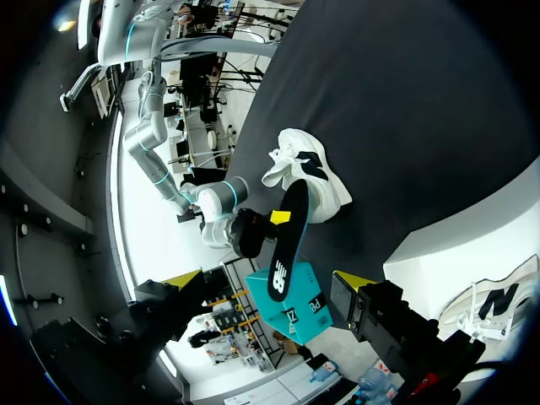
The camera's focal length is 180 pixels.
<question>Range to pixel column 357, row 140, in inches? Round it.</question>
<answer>13 inches</answer>
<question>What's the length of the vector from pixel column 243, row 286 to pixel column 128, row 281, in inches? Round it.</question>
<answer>87 inches</answer>
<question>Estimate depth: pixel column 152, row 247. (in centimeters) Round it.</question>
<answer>280 centimeters</answer>
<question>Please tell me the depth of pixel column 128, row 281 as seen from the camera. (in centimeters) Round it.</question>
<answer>216 centimeters</answer>
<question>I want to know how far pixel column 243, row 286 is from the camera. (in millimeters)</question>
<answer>3219 millimeters</answer>
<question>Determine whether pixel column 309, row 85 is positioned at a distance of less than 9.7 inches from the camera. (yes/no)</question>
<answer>no</answer>
